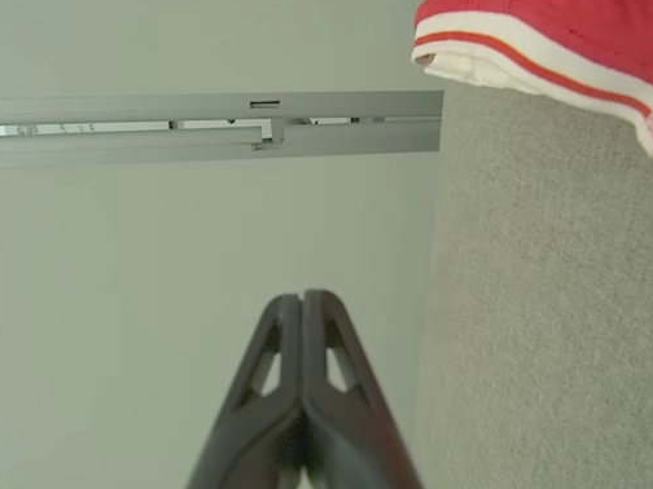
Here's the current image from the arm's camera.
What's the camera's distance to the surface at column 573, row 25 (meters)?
Approx. 0.174 meters
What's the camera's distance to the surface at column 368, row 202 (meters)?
Approx. 0.809 meters
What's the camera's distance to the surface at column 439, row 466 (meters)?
Approx. 0.452 meters
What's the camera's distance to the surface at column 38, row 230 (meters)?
Approx. 0.775 meters
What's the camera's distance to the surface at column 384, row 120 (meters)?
Approx. 0.775 meters
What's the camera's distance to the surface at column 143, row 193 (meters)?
Approx. 0.776 meters
